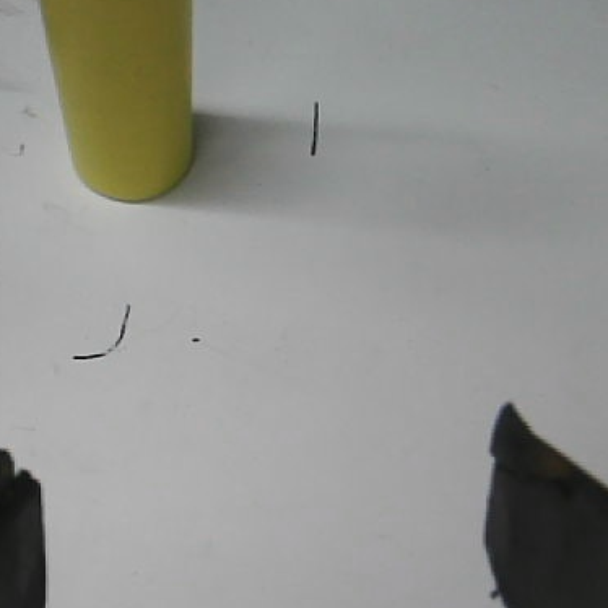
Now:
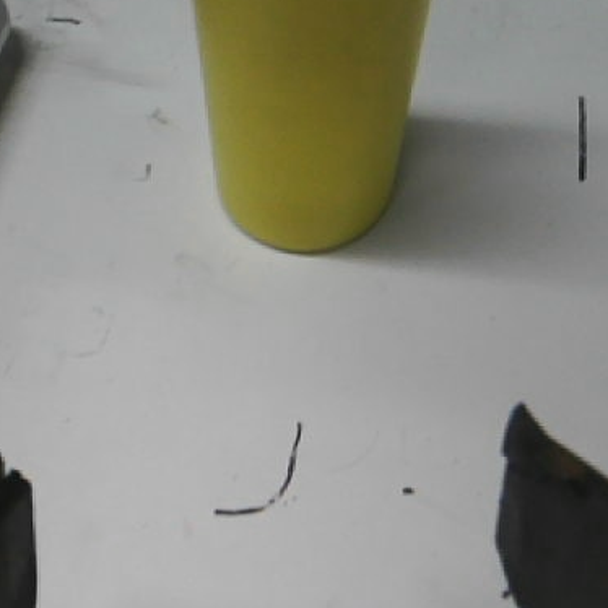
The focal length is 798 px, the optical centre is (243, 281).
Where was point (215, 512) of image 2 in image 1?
[73, 358]
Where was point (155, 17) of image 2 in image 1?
[24, 42]
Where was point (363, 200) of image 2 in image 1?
[167, 164]
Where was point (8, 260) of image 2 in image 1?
out of view
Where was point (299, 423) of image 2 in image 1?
[128, 305]
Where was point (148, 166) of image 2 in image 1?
[22, 146]
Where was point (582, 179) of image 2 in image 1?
[313, 154]
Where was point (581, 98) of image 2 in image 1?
[316, 102]
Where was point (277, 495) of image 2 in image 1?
[113, 346]
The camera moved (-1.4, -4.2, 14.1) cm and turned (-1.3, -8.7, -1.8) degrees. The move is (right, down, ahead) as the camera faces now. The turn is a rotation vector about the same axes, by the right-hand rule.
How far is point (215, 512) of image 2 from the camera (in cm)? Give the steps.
In image 1: (73, 358)
Lens distortion: small
With the camera's turn undone = (73, 358) rotated by (1.3, 8.7, 1.8) degrees = (195, 335)
Disparity in y = 335 - 512 = -177 px
Pixels from centre = 335 - 281 = 54 px
Depth = (focal length · move down - pixels from centre · move ahead) / disparity = (798 · (-4.2) - 54 · 14.1) / (-177) = (-3351.6 - 761.4) / (-177) = -4113 / (-177) = 23.2 cm
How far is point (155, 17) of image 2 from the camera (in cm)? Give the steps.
In image 1: (24, 42)
Lens distortion: small
With the camera's turn undone = (24, 42) rotated by (1.3, 8.7, 1.8) degrees = (157, 25)
Disparity in y = 25 - 17 = 8 px, too small to triangulate
Estimated depth ≈ 33.6 cm
